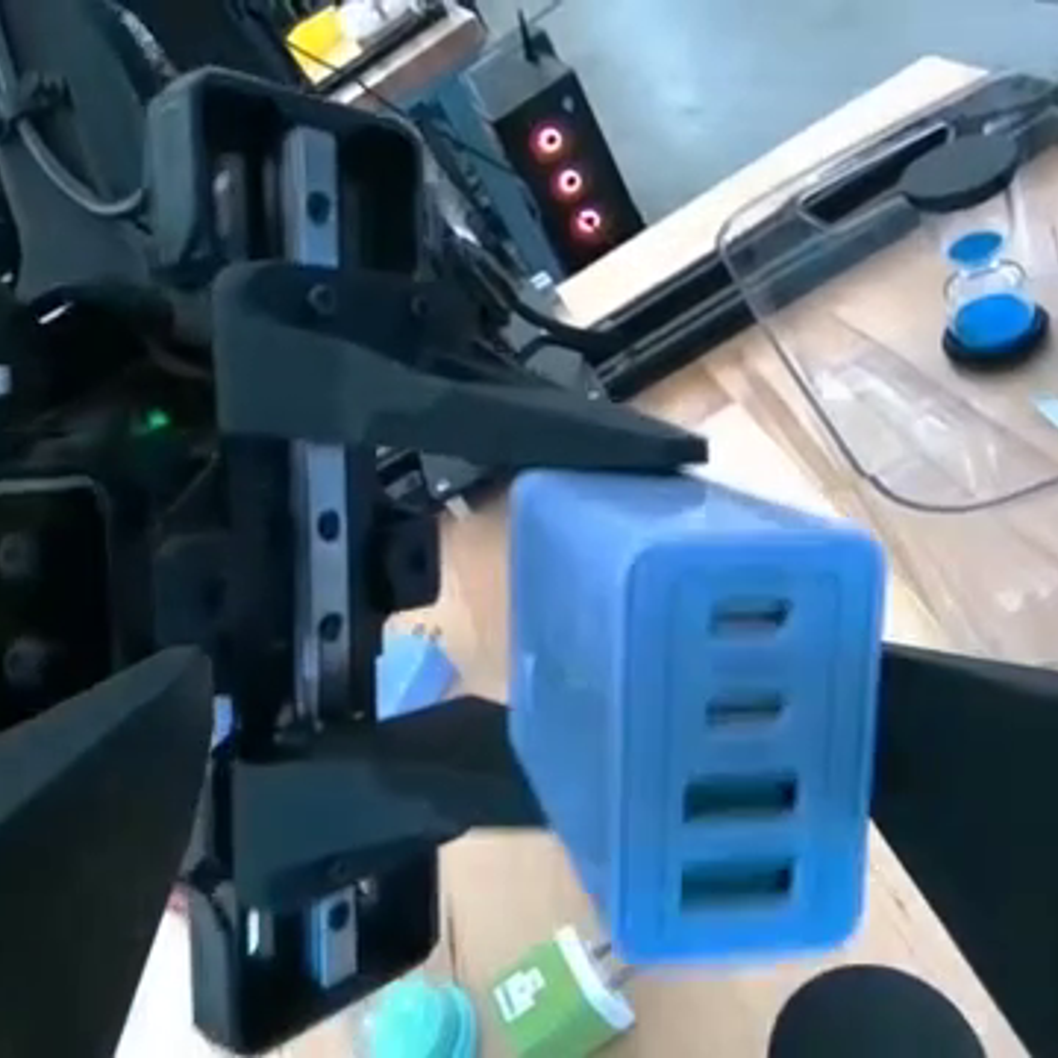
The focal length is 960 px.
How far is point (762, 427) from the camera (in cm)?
52.1
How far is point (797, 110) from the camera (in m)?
2.627
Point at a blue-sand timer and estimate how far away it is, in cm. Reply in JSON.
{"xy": [959, 180], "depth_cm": 40.7}
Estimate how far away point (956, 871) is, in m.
0.087
